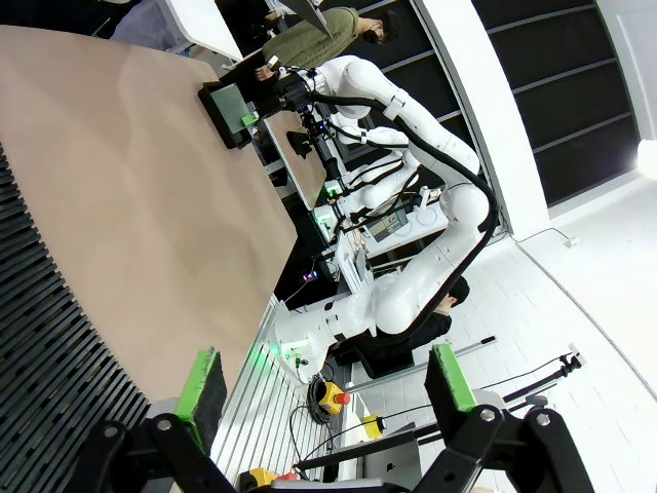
the spot at pixel 592,294 depth from viewpoint - 3.09 m
how much farther the spot at pixel 515,145 is than the spot at pixel 590,376 - 2.17 m
the spot at pixel 73,68 range from camera - 0.39 m
the spot at pixel 386,451 depth from viewpoint - 1.04 m
the spot at pixel 143,336 vs the spot at pixel 486,304 nearer - The spot at pixel 143,336
